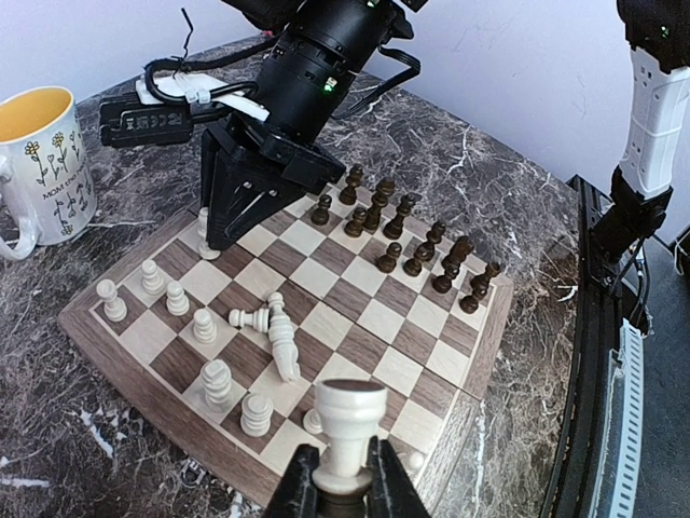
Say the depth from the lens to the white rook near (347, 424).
7.2cm
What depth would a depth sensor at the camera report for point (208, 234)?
25.1cm
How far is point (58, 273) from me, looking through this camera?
25.6cm
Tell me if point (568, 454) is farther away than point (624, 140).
no
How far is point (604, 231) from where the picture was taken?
44.2cm
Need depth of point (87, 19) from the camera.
36.1cm
